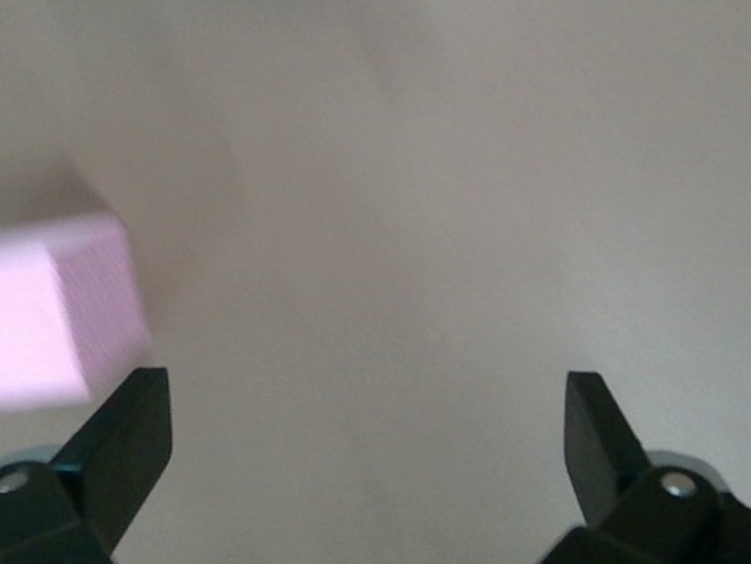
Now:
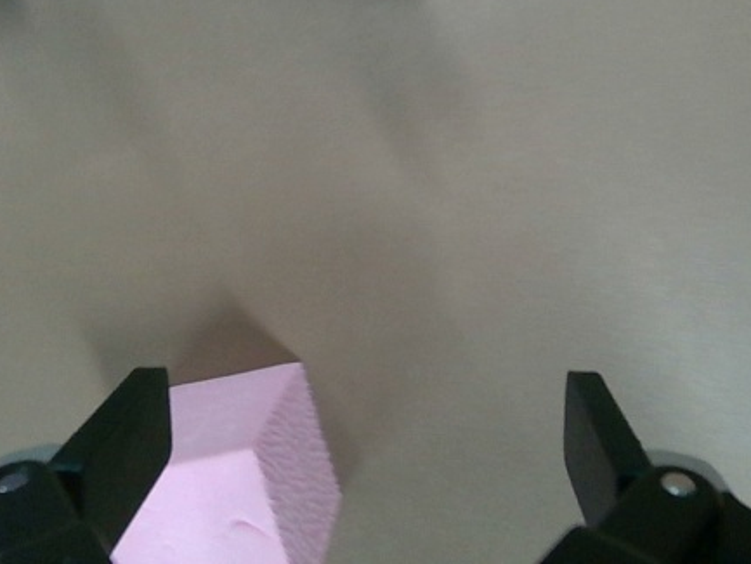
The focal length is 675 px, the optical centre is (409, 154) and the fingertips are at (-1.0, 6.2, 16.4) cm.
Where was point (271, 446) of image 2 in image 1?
[72, 265]
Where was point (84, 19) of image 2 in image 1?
out of view
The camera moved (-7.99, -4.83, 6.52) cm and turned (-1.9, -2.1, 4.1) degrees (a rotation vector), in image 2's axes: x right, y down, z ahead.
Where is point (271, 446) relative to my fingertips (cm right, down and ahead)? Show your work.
Match in image 1: (72, 265)
Lens distortion: small
Corrected for the turn = (72, 265) rotated by (1.9, 2.1, -4.1) degrees = (112, 263)
Shift in y = 263 - 446 = -183 px
Pixels from centre = 263 - 154 = 109 px
Depth = (focal length × move down - pixels from centre × move ahead) / shift = (675 × (-4.83) - 109 × 6.52) / (-183) = (-3260.25 - 710.68) / (-183) = -3970.93 / (-183) = 21.7 cm
Right of the camera = (x - centre x) × depth / focal length = (271 - 409) × 21.7 / 675 = -4.4 cm
Down from the camera = (y - centre y) × depth / focal length = (446 - 154) × 21.7 / 675 = 9.4 cm
Offset = (right, down, depth) - fingertips = (-4.4, 9.4, 21.7) - (-1.0, 6.2, 16.4) = (-3.4, 3.2, 5.3) cm
Is that point where the fingertips would close? no
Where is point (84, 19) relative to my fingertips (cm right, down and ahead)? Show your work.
Match in image 1: out of view, so can't triangulate
Depth ≈ 24.9 cm
Right of the camera = (x - centre x) × depth / focal length = (84 - 409) × 24.9 / 675 = -12.0 cm
Down from the camera = (y - centre y) × depth / focal length = (19 - 154) × 24.9 / 675 = -5.0 cm
Offset = (right, down, depth) - fingertips = (-12.0, -5.0, 24.9) - (-1.0, 6.2, 16.4) = (-11.0, -11.2, 8.5) cm
Is that point where the fingertips would close? no
